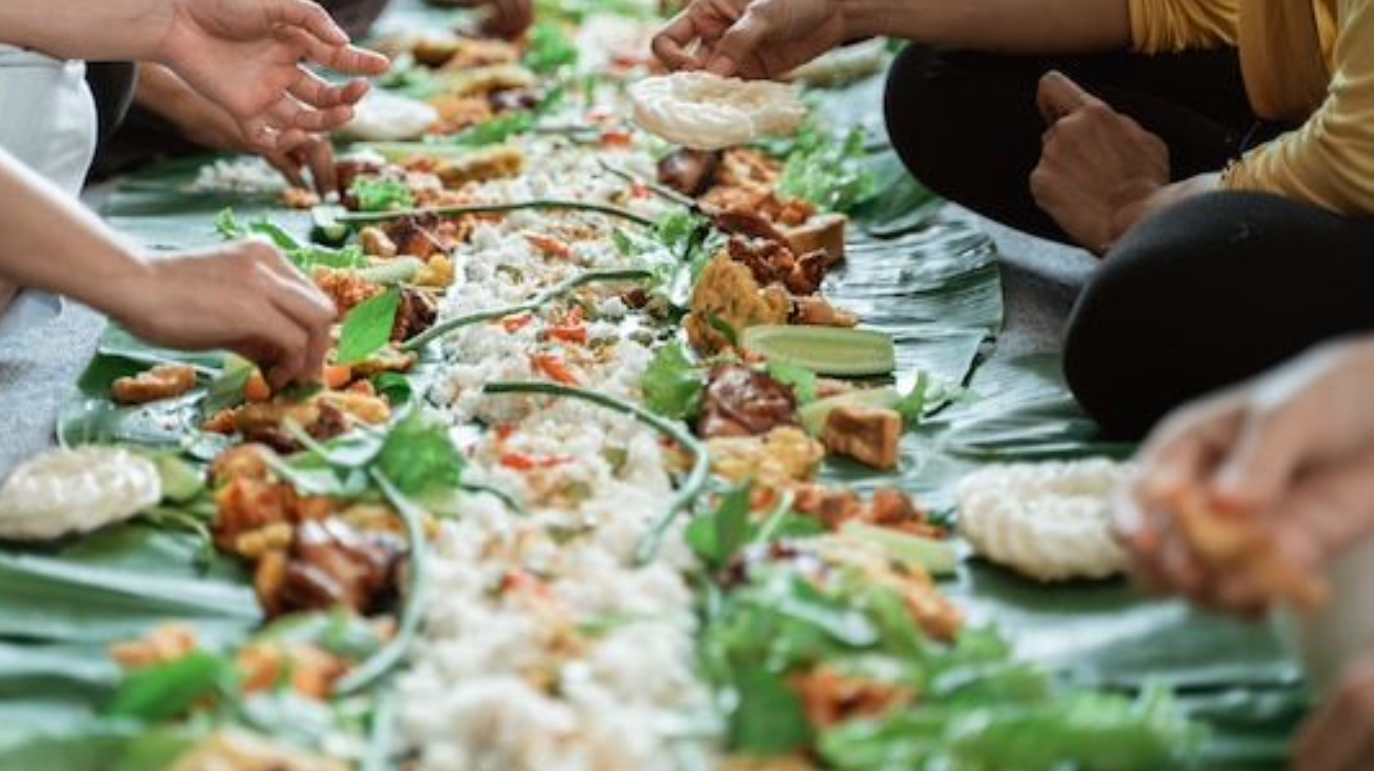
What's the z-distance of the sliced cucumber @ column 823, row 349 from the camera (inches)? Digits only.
81.1
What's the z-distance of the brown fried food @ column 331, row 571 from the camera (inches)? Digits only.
64.5
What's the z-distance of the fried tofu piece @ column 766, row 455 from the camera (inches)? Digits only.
72.1
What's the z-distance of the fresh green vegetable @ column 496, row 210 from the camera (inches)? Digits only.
91.5
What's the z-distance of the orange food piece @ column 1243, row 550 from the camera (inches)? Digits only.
53.1
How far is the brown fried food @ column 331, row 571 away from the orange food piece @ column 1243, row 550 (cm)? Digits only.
54.8
